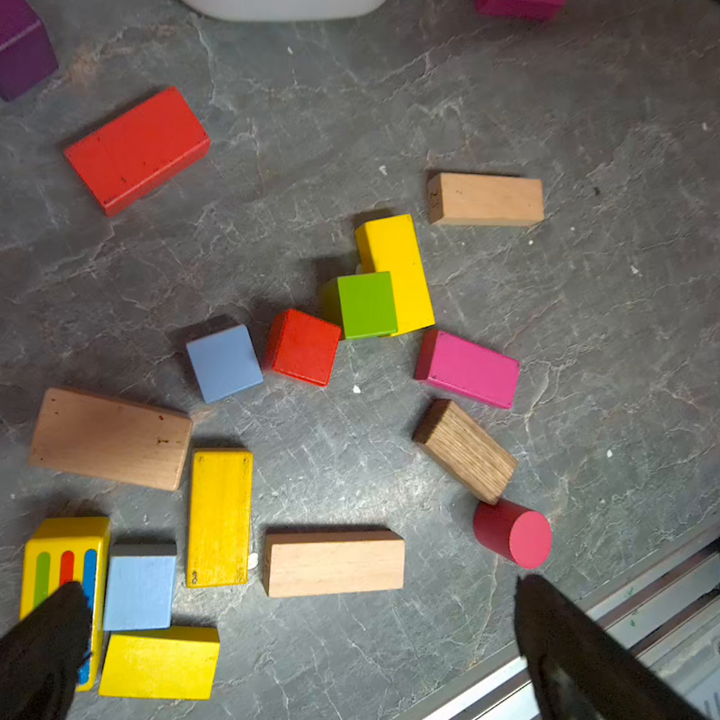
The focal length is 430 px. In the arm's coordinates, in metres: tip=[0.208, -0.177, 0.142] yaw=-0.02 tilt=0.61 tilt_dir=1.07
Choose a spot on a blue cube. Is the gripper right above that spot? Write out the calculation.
Blue cube: at (224, 356)
Where the gripper would land: (227, 483)
Offset right in the image ≈ -0.002 m
Offset up in the image ≈ 0.057 m
Image right, in the arm's axes = (cos(yaw), sin(yaw)) = (cos(-0.02), sin(-0.02)) = (1.000, -0.020)
Image up, in the arm's axes = (-sin(yaw), cos(yaw)) = (0.020, 1.000)
Move = offset right × image right + offset up × image up = -0.002 × (1.000, -0.020) + 0.057 × (0.020, 1.000) = (-0.001, 0.057) m
New position = tip + move = (0.208, -0.177) + (-0.001, 0.057) = (0.207, -0.120) m
Length of the move = √((-0.001)² + 0.057²) = 0.057 m
Lined up (within 0.02 m)? 0.057 ≥ 0.02, so no
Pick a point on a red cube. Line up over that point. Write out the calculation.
Red cube: at (305, 337)
Where the gripper would land: (227, 483)
Offset right in the image ≈ 0.034 m
Offset up in the image ≈ 0.065 m
Image right, in the arm's axes = (cos(yaw), sin(yaw)) = (cos(-0.02), sin(-0.02)) = (1.000, -0.020)
Image up, in the arm's axes = (-sin(yaw), cos(yaw)) = (0.020, 1.000)
Move = offset right × image right + offset up × image up = 0.034 × (1.000, -0.020) + 0.065 × (0.020, 1.000) = (0.035, 0.064) m
New position = tip + move = (0.208, -0.177) + (0.035, 0.064) = (0.243, -0.113) m
Length of the move = √(0.035² + 0.064²) = 0.073 m
Lined up before moving (within 0.02 m)? 0.073 ≥ 0.02, so no
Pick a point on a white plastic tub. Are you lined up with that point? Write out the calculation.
White plastic tub: at (305, 6)
Where the gripper would land: (227, 483)
Offset right in the image ≈ 0.036 m
Offset up in the image ≈ 0.226 m
Image right, in the arm's axes = (cos(yaw), sin(yaw)) = (cos(-0.02), sin(-0.02)) = (1.000, -0.020)
Image up, in the arm's axes = (-sin(yaw), cos(yaw)) = (0.020, 1.000)
Move = offset right × image right + offset up × image up = 0.036 × (1.000, -0.020) + 0.226 × (0.020, 1.000) = (0.041, 0.225) m
New position = tip + move = (0.208, -0.177) + (0.041, 0.225) = (0.249, 0.048) m
Length of the move = √(0.041² + 0.225²) = 0.229 m
Lined up (within 0.02 m)? 0.229 ≥ 0.02, so no
